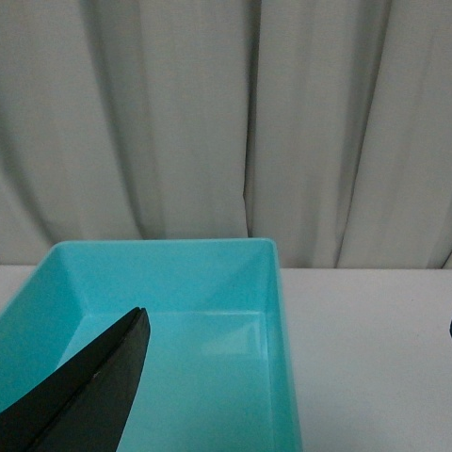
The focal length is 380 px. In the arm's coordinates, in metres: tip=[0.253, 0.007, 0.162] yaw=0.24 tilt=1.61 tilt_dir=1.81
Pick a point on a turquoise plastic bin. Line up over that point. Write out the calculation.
Turquoise plastic bin: at (216, 391)
Going straight down, the gripper lands: below the image
Error right in the image: about -0.047 m
Error up in the image: about 0.171 m
Image right, in the arm's axes = (cos(yaw), sin(yaw)) = (cos(0.24), sin(0.24)) = (0.971, 0.238)
Image up, in the arm's axes = (-sin(yaw), cos(yaw)) = (-0.238, 0.971)
Move = error right * image right + error up * image up = -0.047 * (0.971, 0.238) + 0.171 * (-0.238, 0.971) = (-0.086, 0.155) m
Target = tip + move = (0.253, 0.007) + (-0.086, 0.155) = (0.167, 0.162) m
Distance to move = sqrt((-0.086)^2 + 0.155^2) = 0.177 m
Lined up to begin with (within 0.02 m)? 0.177 >= 0.02, so no
